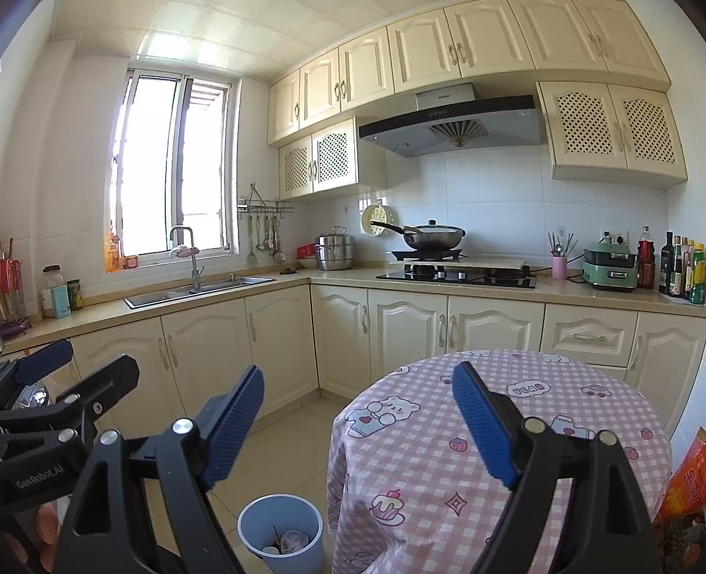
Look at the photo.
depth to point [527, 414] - 0.366 metres
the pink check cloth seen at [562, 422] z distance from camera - 0.320 metres
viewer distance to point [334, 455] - 0.431 metres
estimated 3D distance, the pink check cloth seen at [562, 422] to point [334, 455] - 0.386 metres
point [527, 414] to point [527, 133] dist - 1.336 metres
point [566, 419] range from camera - 0.324 metres
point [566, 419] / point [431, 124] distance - 1.271 metres
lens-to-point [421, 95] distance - 1.200 metres
